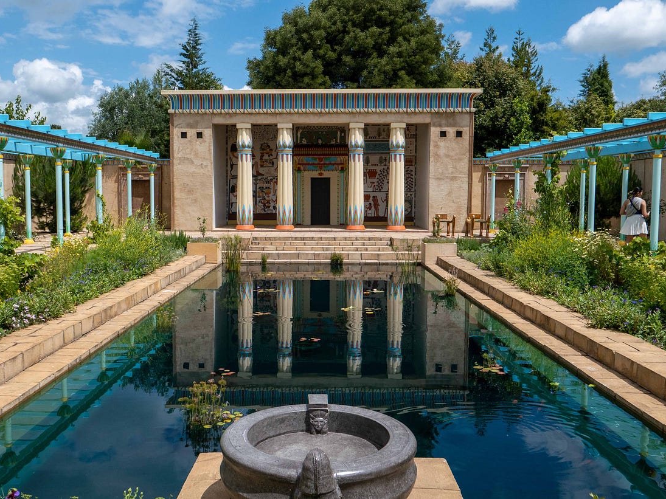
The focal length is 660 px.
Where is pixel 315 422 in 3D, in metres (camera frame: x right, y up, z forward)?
(-0.09, -0.83, 3.14)

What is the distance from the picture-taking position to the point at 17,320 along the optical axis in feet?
19.9

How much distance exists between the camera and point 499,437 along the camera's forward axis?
4.29 meters

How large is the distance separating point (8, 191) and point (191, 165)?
16.7 feet

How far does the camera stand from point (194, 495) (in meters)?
3.11

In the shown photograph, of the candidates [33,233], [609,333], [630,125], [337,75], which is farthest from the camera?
[337,75]

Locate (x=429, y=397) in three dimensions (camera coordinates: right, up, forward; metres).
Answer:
(0.73, -1.12, 5.02)

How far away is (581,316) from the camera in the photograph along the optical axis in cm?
709

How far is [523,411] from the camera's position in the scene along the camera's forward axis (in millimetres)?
4779

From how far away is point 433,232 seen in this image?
16606mm

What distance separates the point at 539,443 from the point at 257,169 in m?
18.3

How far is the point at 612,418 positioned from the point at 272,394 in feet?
7.83

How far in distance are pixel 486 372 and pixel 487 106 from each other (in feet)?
75.1

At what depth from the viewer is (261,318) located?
8071 millimetres

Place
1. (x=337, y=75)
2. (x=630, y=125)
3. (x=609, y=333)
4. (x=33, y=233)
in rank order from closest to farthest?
1. (x=609, y=333)
2. (x=630, y=125)
3. (x=33, y=233)
4. (x=337, y=75)

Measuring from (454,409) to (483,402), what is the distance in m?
0.32

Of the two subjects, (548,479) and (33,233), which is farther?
(33,233)

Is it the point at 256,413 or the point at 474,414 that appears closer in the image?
the point at 256,413

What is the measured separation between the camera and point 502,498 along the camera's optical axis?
3452 millimetres

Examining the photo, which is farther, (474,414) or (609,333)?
(609,333)

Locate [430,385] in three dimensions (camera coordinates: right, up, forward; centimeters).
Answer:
(78, -109, 533)

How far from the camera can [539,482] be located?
367 centimetres

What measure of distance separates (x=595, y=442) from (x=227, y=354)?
3330mm
